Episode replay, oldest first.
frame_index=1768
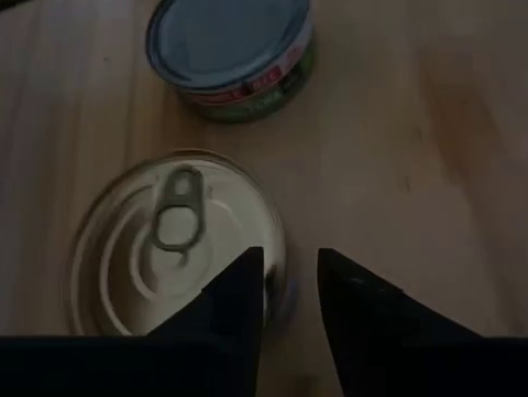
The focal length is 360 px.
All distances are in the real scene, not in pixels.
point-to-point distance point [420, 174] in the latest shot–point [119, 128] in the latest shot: 17.0 centimetres
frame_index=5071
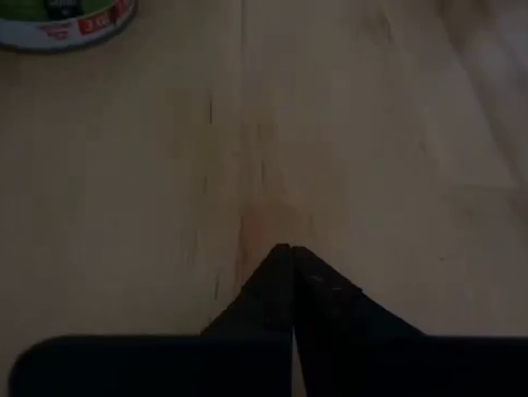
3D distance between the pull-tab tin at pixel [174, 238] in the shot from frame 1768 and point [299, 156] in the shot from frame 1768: 7.3 centimetres
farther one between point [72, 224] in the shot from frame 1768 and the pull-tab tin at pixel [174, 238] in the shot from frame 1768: point [72, 224] in the shot from frame 1768
